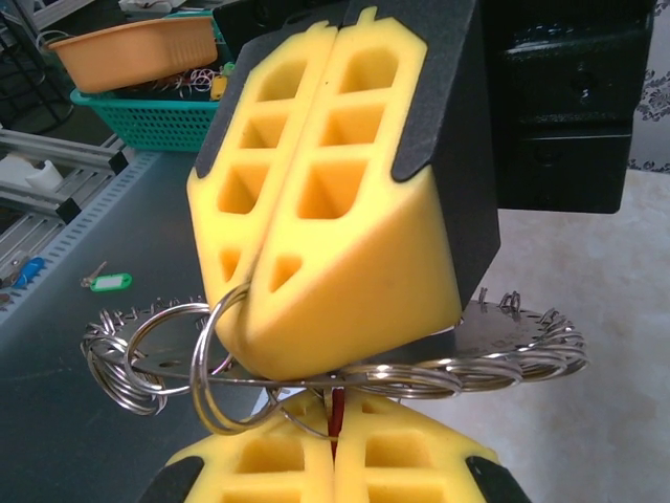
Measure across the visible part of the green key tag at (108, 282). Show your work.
Actual size ≈ 4.9 cm
Endpoints: (91, 285), (131, 280)
Apparent size = √((131 − 91)² + (285 − 280)²) = 40 px
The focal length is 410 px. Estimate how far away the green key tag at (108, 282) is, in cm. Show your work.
Depth = focal length × actual size / apparent size = 410 × 4.9 / 40 = 50.2 cm
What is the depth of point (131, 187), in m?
0.62
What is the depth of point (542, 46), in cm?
8.7
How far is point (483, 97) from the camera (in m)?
0.07
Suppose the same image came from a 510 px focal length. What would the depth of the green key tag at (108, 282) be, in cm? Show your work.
Depth = focal length × actual size / apparent size = 510 × 4.9 / 40 = 62.5 cm
